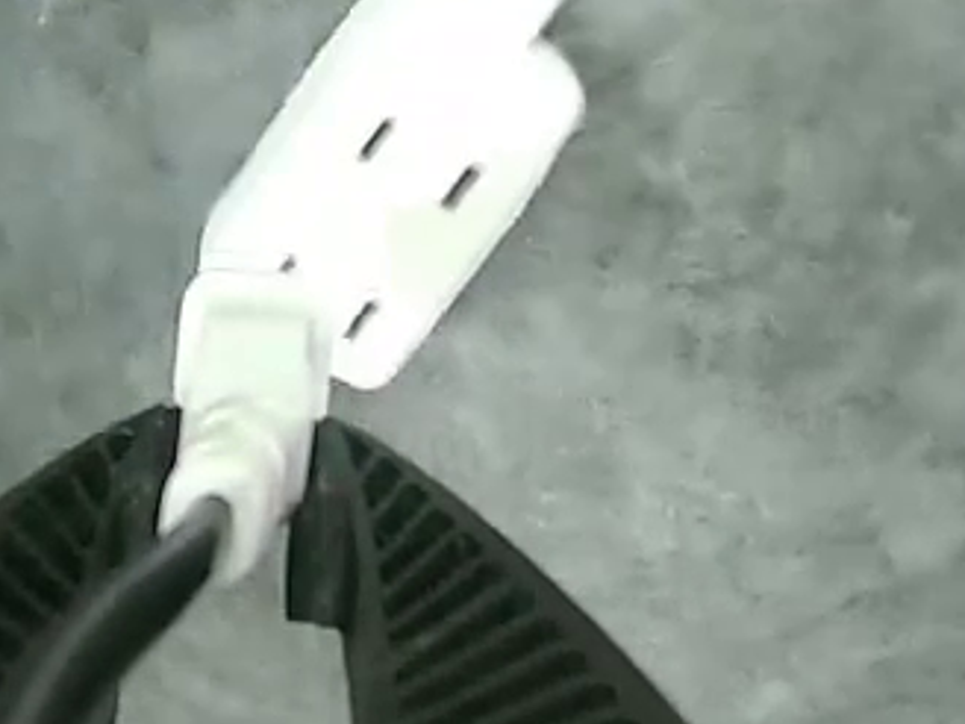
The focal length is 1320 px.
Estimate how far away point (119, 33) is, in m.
0.174
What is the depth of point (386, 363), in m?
0.171
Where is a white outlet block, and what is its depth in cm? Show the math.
Location: (398, 163)
Opposite edges: (303, 80), (509, 222)
Size in pixels = sqrt((509 - 303)**2 + (222 - 80)**2) = 250 px
True size ~ 3.1 cm
Depth = focal length * true size / size in pixels = 1320 * 3.1 / 250 = 16.4 cm
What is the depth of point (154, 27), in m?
0.173
